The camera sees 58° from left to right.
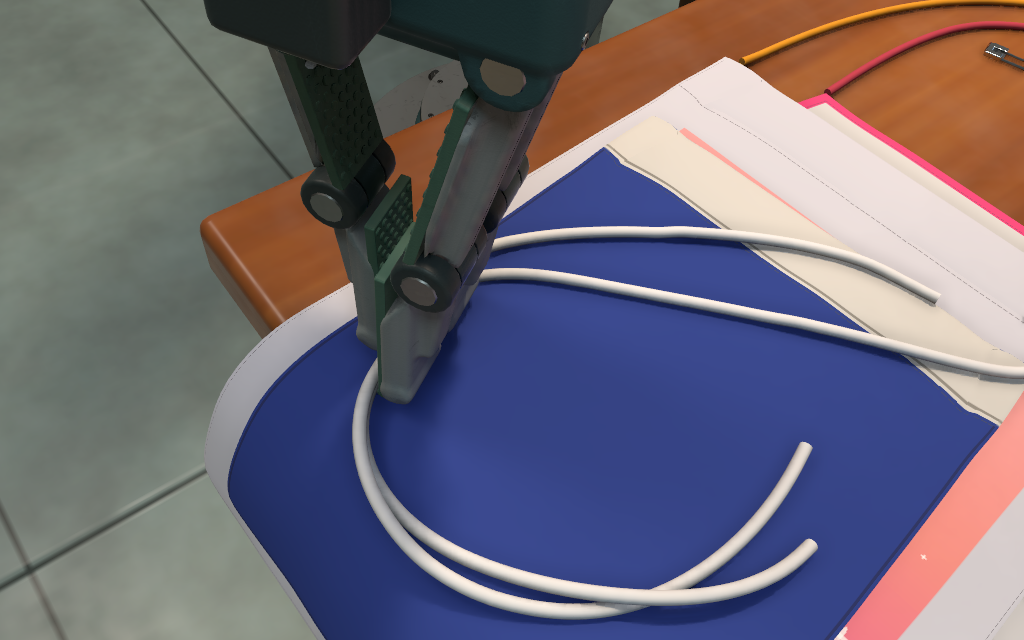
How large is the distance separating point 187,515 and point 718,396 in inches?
36.77

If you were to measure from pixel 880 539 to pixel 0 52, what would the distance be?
67.42 inches

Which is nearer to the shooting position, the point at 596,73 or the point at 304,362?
the point at 304,362

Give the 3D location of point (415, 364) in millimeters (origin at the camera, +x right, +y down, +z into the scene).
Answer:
(-33, 15, 309)

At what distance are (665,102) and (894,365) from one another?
6.58 inches

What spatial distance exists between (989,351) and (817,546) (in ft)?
0.402

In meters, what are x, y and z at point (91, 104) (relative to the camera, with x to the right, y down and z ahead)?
(-0.701, -0.359, 1.528)

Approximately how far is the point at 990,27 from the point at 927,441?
285 mm

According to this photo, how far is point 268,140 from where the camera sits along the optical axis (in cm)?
151.0

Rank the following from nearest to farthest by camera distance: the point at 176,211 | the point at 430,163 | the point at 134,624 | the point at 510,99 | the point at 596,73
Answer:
the point at 510,99 → the point at 430,163 → the point at 596,73 → the point at 134,624 → the point at 176,211

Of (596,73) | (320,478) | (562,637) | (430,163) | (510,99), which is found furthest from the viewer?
(596,73)

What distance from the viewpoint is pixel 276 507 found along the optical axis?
1.073 feet

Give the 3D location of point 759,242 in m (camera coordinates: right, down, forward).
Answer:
(0.104, -0.032, 0.384)

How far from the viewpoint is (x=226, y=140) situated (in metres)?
1.502

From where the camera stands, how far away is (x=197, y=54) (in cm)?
162.2

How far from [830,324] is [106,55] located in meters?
1.567

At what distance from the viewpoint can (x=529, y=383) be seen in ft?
1.110

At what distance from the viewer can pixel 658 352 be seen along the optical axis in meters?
0.351

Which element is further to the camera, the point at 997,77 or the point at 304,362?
the point at 997,77

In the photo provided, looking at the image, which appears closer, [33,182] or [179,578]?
[179,578]

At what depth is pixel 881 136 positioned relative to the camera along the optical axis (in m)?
0.442

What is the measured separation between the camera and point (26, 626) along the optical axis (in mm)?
1028

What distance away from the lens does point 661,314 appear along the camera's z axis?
36.3 cm
